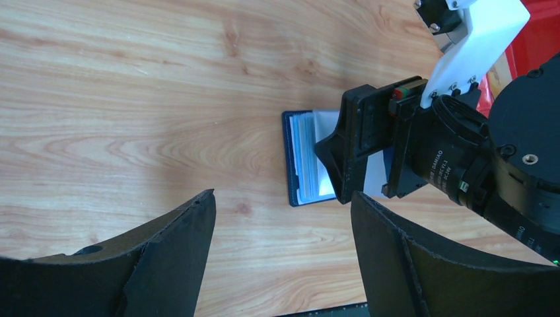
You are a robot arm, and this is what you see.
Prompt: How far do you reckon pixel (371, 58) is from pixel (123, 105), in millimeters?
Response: Best guess: 284 mm.

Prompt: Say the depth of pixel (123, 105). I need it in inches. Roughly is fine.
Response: Somewhere near 10 in.

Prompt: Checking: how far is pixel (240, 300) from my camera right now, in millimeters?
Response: About 289 mm.

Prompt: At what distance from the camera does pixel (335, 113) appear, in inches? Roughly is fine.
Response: Around 12 in.

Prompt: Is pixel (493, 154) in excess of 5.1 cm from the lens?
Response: Yes.

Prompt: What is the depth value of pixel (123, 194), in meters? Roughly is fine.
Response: That's 0.25 m.

